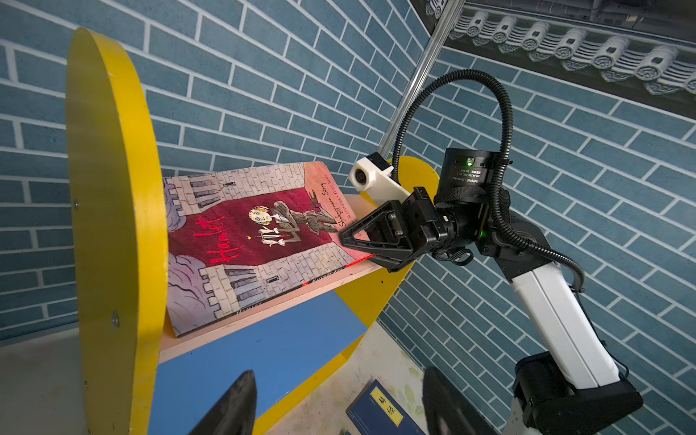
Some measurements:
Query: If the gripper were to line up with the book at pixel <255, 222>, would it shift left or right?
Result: For alignment with the book at pixel <255, 222>, the direction of travel is left.
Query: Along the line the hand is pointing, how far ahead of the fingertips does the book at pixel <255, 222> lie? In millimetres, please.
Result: The forward offset of the book at pixel <255, 222> from the gripper's fingertips along the gripper's axis is 167 mm.
